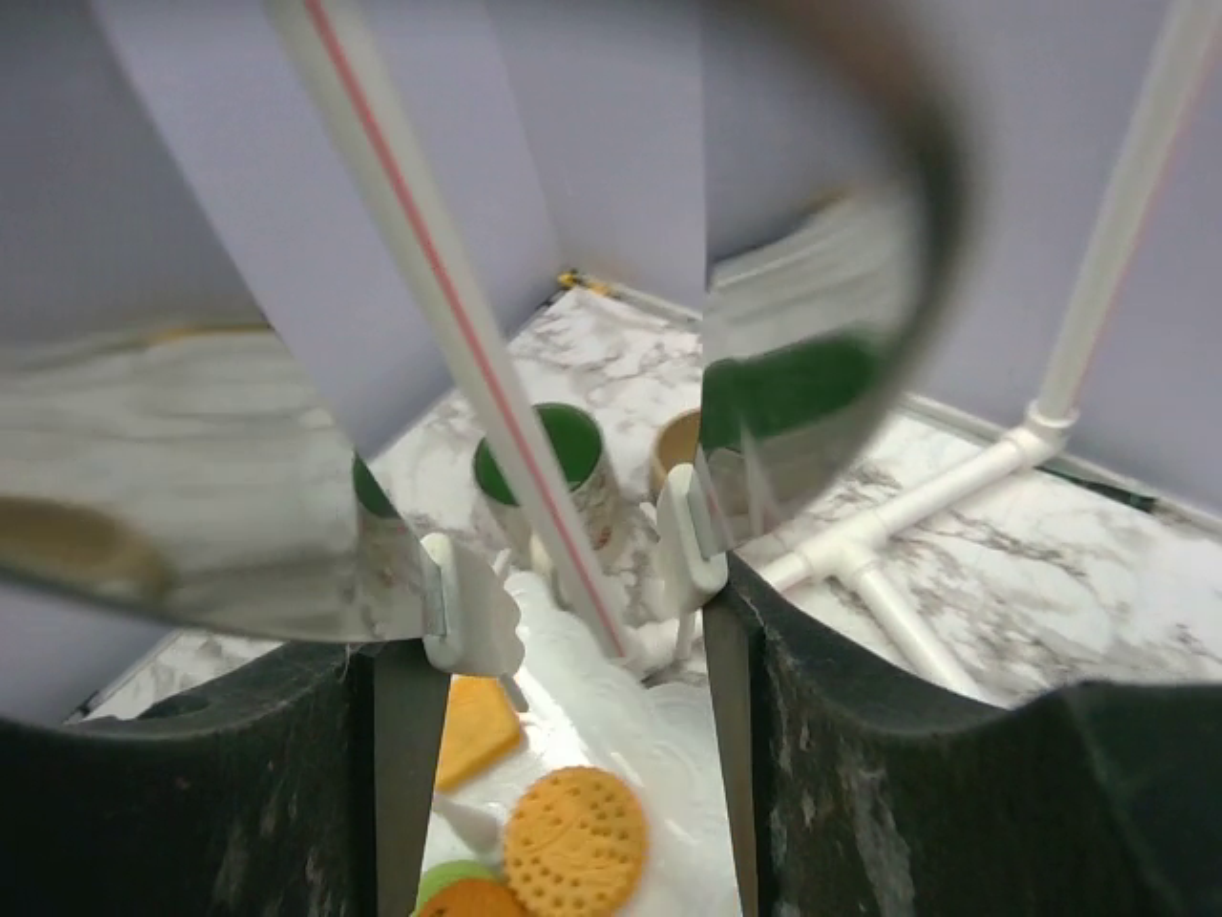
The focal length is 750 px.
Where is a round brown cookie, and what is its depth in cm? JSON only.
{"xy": [575, 831], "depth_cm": 24.2}
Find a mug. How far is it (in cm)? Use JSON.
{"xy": [575, 434], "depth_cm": 58.5}
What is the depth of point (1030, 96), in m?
0.44
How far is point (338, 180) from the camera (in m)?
0.65
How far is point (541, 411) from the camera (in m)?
0.59
